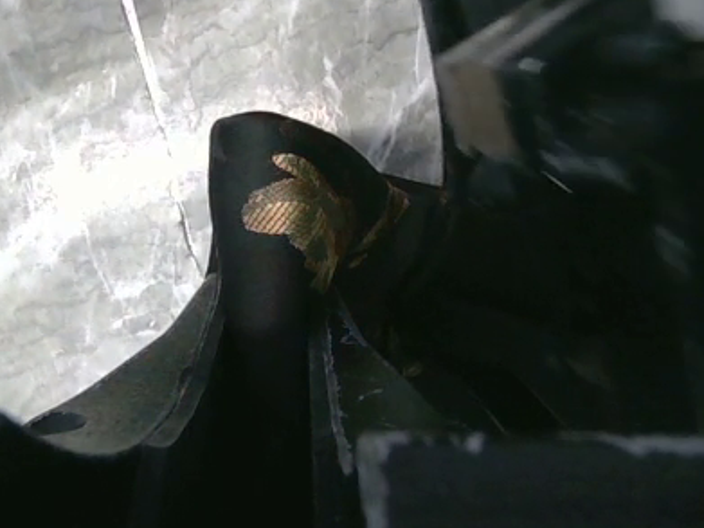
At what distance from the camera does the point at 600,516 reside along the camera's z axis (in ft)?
0.109

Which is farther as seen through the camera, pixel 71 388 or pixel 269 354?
pixel 71 388

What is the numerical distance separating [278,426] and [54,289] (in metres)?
0.137

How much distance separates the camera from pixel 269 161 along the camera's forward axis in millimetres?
127

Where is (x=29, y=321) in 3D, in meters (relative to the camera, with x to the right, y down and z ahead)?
(-0.104, 0.019, 0.223)

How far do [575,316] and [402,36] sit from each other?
0.396ft

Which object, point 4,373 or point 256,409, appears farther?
point 4,373

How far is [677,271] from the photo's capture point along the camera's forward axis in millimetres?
69

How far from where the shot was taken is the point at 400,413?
0.269 feet

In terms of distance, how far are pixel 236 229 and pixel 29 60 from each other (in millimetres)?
131

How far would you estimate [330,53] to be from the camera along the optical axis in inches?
7.84

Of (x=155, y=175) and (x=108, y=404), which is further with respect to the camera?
(x=155, y=175)

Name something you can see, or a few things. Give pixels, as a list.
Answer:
- tie (283, 199)

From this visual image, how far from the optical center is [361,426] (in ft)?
0.252

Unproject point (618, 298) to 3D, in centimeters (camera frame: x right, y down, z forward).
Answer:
(3.1, 0.4, 8.4)

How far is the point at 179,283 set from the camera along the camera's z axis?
0.215m

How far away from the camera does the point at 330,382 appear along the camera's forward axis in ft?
0.300

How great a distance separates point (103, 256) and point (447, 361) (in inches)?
4.70
